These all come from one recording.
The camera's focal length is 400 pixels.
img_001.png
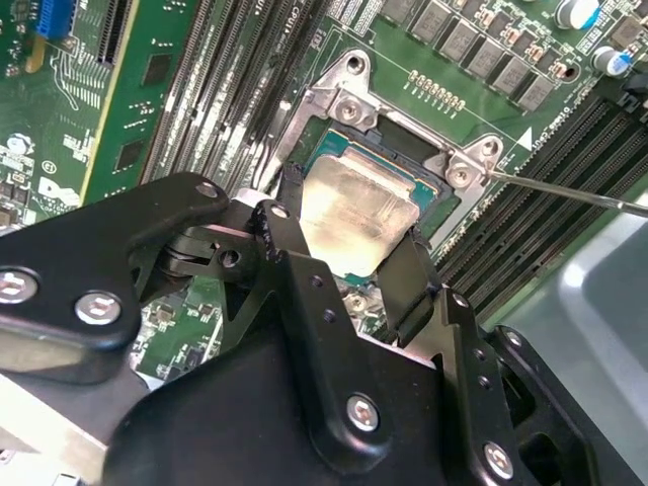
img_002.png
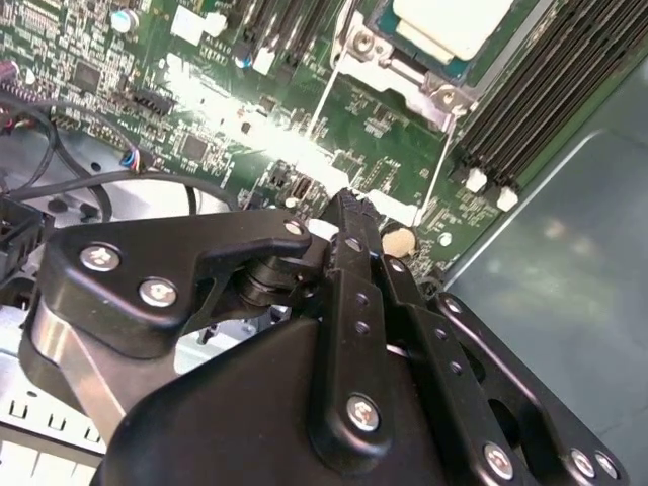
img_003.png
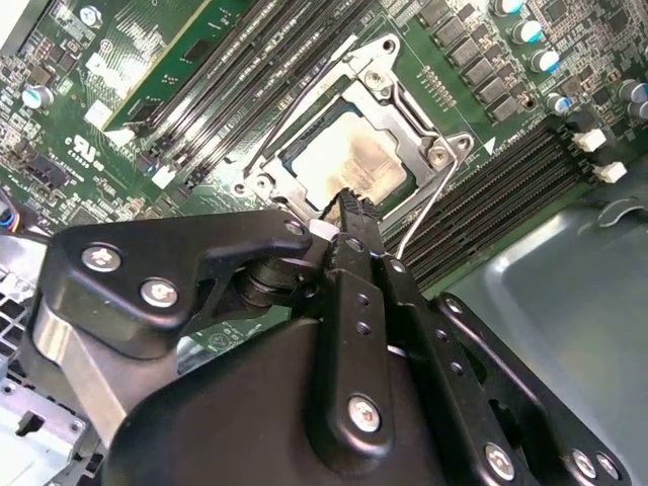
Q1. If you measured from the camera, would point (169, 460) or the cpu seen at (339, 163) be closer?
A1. Point (169, 460) is closest.

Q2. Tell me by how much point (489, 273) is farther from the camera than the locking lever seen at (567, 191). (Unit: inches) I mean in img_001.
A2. by 2 inches

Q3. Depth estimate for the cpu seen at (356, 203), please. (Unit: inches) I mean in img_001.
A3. Maybe 6 inches.

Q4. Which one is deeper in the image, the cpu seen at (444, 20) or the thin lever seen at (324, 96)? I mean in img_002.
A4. The thin lever.

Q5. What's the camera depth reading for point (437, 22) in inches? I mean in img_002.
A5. 7 inches.

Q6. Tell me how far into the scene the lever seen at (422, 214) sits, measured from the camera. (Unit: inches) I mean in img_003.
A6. Maybe 7 inches.

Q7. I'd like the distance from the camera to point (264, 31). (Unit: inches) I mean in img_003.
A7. Its depth is about 6 inches.

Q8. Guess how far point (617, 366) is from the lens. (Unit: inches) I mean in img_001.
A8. It's roughly 5 inches from the lens.

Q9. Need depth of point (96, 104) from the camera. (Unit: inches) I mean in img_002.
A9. I'd say 8 inches.

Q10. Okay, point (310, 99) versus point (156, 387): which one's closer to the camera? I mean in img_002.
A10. I'd say point (156, 387).

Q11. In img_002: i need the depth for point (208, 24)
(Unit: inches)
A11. I'd estimate 6 inches.

